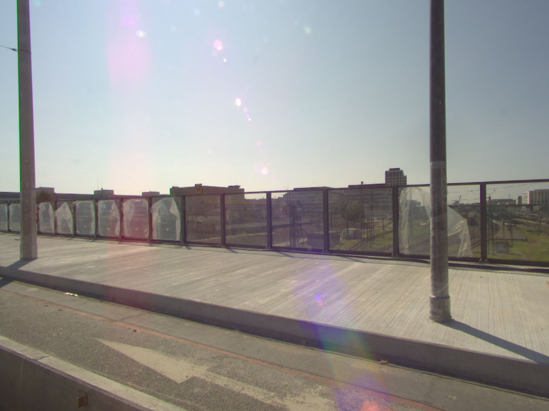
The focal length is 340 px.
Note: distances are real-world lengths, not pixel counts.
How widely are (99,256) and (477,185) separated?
1041 cm

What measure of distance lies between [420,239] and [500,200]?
1.95m

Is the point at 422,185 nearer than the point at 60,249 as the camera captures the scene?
Yes

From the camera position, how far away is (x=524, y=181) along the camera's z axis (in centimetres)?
734

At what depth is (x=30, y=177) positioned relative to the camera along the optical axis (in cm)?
1025

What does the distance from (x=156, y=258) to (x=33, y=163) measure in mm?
4671

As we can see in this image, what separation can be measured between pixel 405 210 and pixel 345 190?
5.72ft

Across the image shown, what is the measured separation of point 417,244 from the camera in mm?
8499

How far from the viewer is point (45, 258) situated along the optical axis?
10.1 meters

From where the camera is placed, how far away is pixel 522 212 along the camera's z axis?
7.33m

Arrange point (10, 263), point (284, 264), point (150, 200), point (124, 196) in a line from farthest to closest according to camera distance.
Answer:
point (124, 196), point (150, 200), point (10, 263), point (284, 264)

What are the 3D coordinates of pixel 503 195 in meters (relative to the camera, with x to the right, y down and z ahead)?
(5.21, -0.22, 7.55)

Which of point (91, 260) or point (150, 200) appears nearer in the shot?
point (91, 260)

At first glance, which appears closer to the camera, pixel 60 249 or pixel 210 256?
pixel 210 256

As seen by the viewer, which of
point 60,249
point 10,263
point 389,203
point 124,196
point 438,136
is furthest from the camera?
point 124,196

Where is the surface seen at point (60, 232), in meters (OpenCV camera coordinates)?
(-11.43, 1.41, 18.63)

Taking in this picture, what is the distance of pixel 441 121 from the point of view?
4.08 metres

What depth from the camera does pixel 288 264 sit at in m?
8.14

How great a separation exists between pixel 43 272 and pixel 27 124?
4.70 m

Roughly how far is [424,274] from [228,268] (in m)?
4.18

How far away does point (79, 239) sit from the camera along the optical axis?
15397 mm

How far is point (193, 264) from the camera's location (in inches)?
333

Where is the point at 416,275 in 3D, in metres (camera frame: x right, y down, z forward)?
(2.83, 1.33, 6.62)
